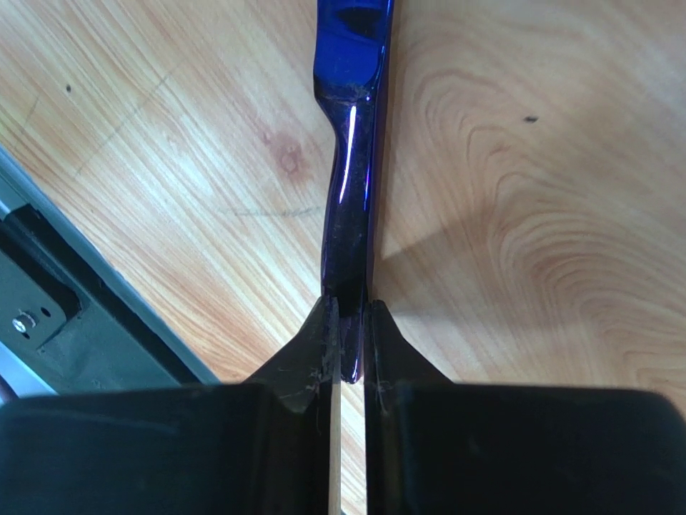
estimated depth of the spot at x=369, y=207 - 130 mm
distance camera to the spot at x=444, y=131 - 113 mm
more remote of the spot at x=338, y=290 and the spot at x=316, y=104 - the spot at x=338, y=290
